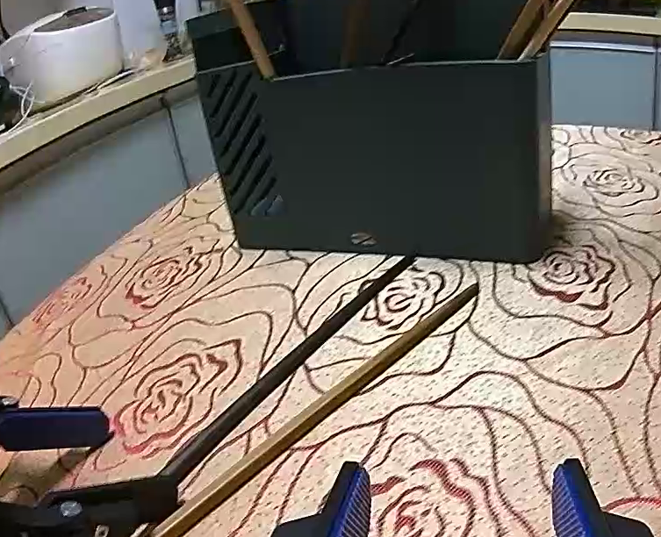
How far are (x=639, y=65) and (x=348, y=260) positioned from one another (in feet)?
2.967

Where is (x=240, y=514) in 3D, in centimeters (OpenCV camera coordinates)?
(-3.5, 8.5, 17.8)

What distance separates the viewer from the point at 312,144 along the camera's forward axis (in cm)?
31.2

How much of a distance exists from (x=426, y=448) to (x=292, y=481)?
51mm

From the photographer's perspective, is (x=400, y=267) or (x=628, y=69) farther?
(x=628, y=69)

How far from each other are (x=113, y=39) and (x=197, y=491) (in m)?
1.212

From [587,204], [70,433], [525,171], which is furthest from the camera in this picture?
[587,204]

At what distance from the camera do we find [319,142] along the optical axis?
30.9 centimetres

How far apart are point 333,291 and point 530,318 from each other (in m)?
0.110

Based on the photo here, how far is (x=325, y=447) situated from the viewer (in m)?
0.198

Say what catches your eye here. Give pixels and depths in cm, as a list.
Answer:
- dark green utensil holder [396, 156]: 29.1 cm
- kitchen counter [54, 119]: 72.5 cm

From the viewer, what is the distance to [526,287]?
26.6cm

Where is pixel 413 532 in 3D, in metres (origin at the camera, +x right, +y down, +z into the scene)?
(0.024, 0.083, 0.156)

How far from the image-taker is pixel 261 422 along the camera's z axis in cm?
21.9

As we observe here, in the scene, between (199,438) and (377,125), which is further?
(377,125)

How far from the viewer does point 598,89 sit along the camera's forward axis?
0.962m

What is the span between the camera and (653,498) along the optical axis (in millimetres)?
140

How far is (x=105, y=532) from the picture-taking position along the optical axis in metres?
0.152
